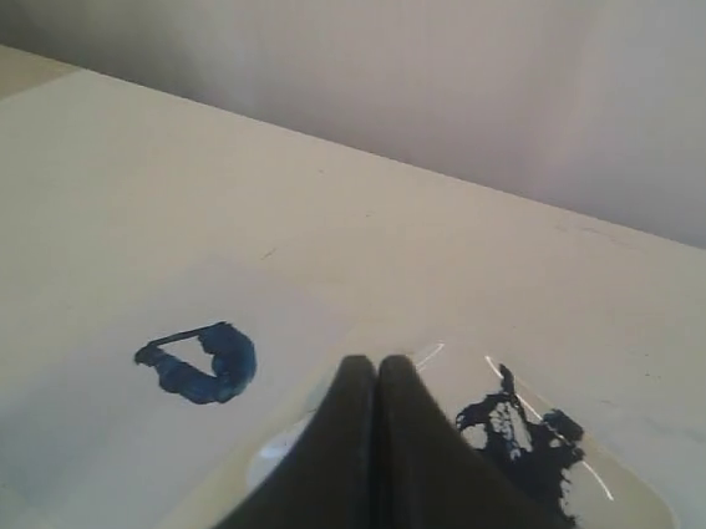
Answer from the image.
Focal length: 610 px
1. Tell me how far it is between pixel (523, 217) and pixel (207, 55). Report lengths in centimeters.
approximately 64.4cm
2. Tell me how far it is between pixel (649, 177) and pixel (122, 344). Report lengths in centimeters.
approximately 60.0cm
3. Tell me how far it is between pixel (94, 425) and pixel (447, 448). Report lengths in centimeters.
approximately 51.8cm
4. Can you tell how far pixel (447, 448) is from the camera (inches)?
approximately 3.3in
